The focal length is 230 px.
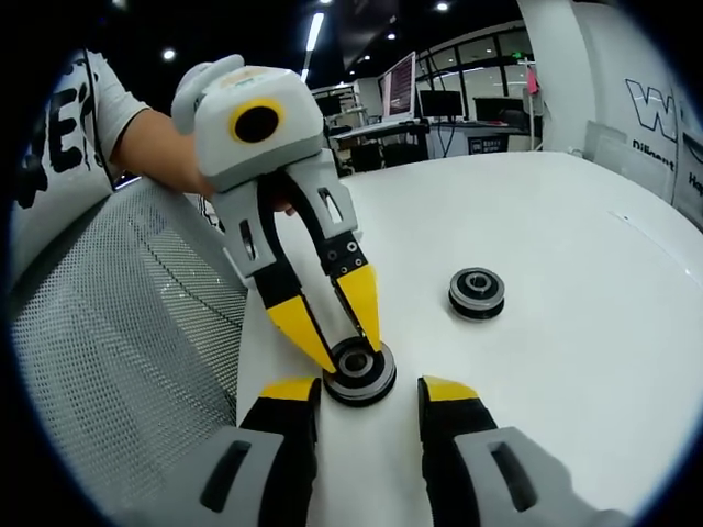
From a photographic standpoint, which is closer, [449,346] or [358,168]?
[449,346]

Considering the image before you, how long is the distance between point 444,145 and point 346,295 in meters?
2.059

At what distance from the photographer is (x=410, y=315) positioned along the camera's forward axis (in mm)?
168

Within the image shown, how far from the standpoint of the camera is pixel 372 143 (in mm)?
2911

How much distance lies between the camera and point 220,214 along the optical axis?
122 millimetres

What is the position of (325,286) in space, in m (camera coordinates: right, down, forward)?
(-0.034, 0.015, 0.218)

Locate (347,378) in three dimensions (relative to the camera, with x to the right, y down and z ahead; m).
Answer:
(-0.007, 0.058, 0.117)

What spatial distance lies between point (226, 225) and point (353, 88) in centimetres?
555.5

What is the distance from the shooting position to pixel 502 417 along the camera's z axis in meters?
0.090

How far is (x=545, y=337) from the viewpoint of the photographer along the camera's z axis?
0.119m

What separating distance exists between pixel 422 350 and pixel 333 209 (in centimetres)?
10.7

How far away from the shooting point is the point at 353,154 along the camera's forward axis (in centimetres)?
307.9

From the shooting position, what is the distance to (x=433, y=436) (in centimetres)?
6.0

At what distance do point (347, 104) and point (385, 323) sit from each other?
17.747 feet

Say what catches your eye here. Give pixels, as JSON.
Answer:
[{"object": "dark rubber ring", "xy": [385, 384]}]

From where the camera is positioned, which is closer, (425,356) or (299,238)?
(425,356)

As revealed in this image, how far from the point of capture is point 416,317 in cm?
16.5

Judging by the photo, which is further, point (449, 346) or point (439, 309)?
point (439, 309)
